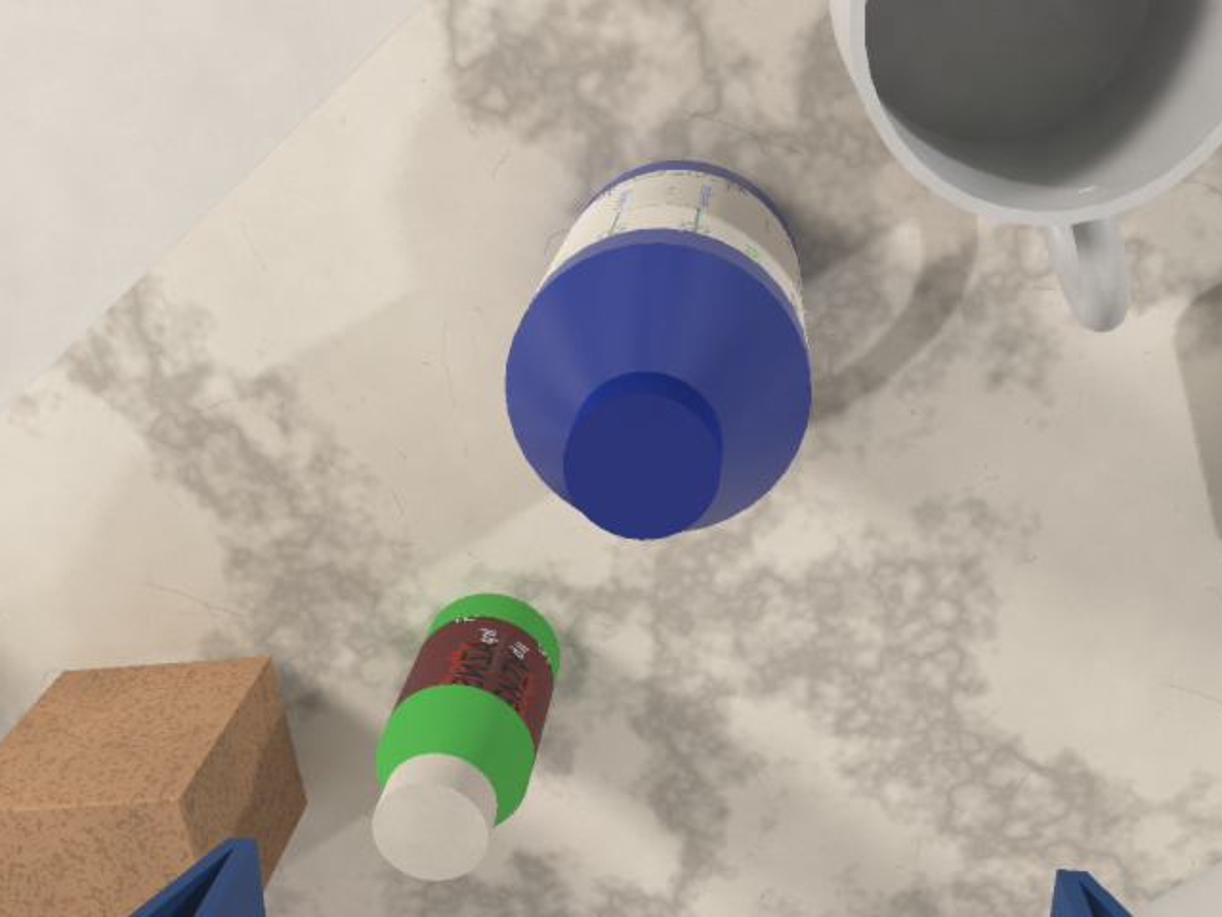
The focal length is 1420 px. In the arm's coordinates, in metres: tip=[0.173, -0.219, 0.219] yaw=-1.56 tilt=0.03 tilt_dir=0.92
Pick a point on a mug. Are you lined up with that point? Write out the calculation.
Mug: at (1058, 109)
Going straight down, the gripper lands at: (696, 492)
Offset right in the picture ≈ 0.088 m
Offset up in the picture ≈ 0.062 m
Picture right, in the arm's axes = (cos(yaw), sin(yaw)) = (cos(-1.56), sin(-1.56)) = (0.011, -1.000)
Picture up, in the arm's axes = (-sin(yaw), cos(yaw)) = (1.000, 0.011)
Move = offset right × picture right + offset up × picture up = 0.088 × (0.011, -1.000) + 0.062 × (1.000, 0.011) = (0.063, -0.087) m
New position = tip + move = (0.173, -0.219) + (0.063, -0.087) = (0.236, -0.306) m
Distance to move = √(0.063² + (-0.087)²) = 0.107 m
Lined up (within 0.02 m)? 0.107 ≥ 0.02, so no
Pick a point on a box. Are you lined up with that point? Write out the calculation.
Box: at (126, 788)
Going straight down, the gripper lands at: (696, 492)
Offset right in the picture ≈ -0.157 m
Offset up in the picture ≈ -0.114 m
Picture right, in the arm's axes = (cos(yaw), sin(yaw)) = (cos(-1.56), sin(-1.56)) = (0.011, -1.000)
Picture up, in the arm's axes = (-sin(yaw), cos(yaw)) = (1.000, 0.011)
Move = offset right × picture right + offset up × picture up = -0.157 × (0.011, -1.000) + (-0.114) × (1.000, 0.011) = (-0.116, 0.156) m
New position = tip + move = (0.173, -0.219) + (-0.116, 0.156) = (0.057, -0.063) m
Distance to move = √((-0.116)² + 0.156²) = 0.194 m
Lined up (within 0.02 m)? 0.194 ≥ 0.02, so no
